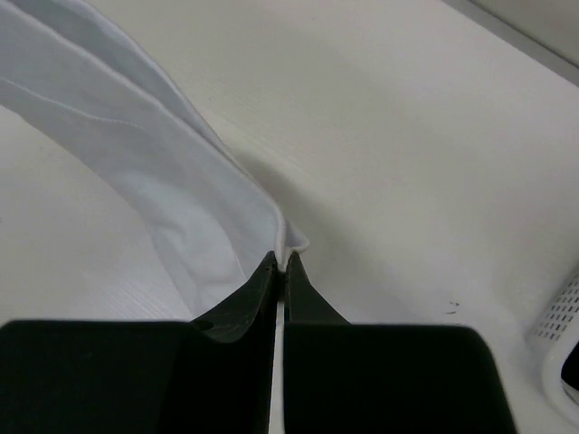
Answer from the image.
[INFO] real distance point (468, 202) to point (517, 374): 200 mm
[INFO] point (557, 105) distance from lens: 412 mm
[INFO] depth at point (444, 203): 408 mm
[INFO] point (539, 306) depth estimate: 396 mm
